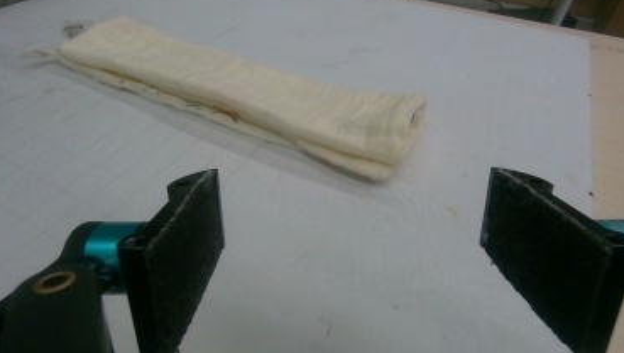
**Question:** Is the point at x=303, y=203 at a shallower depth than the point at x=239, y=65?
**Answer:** yes

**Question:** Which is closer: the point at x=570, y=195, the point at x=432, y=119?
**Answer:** That would be the point at x=570, y=195.

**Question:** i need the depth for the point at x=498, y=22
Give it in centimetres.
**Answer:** 40.1 cm from the camera.

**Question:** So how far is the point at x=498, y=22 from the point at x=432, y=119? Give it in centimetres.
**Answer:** My estimate is 21.7 cm.

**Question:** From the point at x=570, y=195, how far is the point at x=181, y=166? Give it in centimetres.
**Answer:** Around 23.7 cm, point to point.

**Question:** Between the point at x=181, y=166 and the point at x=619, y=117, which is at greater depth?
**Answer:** The point at x=619, y=117 is more distant.

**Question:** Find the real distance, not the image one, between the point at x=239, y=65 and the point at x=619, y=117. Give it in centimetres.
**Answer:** Estimated: 29.7 cm.

